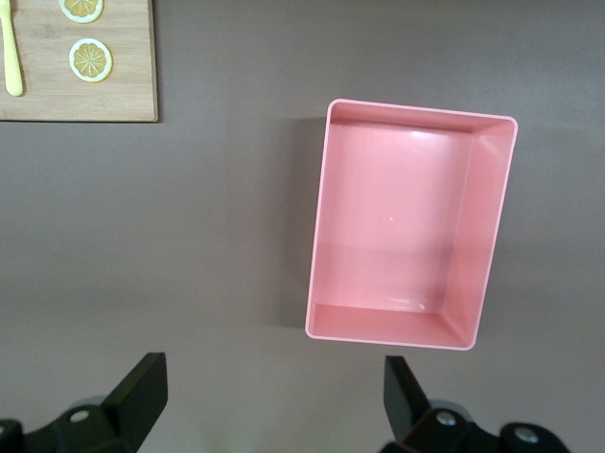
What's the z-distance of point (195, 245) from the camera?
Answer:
Approximately 59.4 centimeters
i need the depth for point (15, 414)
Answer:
Approximately 64.9 centimeters
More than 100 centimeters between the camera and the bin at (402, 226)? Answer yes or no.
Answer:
No
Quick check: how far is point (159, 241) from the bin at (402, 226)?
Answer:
Approximately 38.6 centimeters
